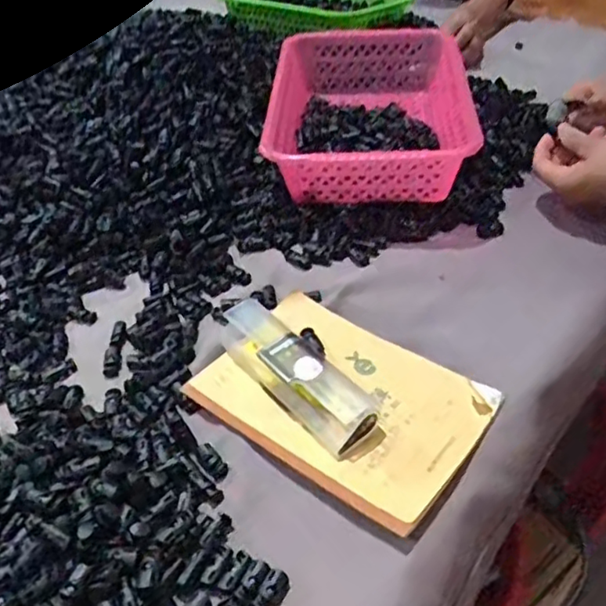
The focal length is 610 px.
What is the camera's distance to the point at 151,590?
0.368 meters

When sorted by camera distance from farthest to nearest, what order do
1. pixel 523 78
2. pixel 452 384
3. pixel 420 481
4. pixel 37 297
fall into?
1. pixel 523 78
2. pixel 37 297
3. pixel 452 384
4. pixel 420 481

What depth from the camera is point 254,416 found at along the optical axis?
1.546 ft

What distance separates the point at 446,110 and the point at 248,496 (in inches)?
18.16

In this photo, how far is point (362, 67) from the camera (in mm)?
798

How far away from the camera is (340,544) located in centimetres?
40.4

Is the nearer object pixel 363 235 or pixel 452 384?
pixel 452 384

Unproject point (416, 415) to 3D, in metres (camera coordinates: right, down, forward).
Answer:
(0.086, 0.085, 0.464)

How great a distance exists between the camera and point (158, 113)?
0.686m

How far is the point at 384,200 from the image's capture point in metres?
0.640

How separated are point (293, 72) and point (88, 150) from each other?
26.7cm

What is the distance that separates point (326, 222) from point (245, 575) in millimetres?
356

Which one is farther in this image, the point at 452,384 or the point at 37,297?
the point at 37,297

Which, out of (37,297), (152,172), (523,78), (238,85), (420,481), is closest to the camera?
(420,481)

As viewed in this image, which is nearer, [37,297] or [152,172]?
[37,297]

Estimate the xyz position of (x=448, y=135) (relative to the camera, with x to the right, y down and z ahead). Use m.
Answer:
(0.152, -0.176, 0.642)

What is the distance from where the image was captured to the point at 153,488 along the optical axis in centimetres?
41.1

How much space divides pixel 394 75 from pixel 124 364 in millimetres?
516

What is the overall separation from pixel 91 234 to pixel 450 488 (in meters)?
0.431

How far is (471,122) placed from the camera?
607 millimetres

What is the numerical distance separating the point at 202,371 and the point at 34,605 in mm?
208

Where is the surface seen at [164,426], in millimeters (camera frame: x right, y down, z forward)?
(-106, 94, 467)

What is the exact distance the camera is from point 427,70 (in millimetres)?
769
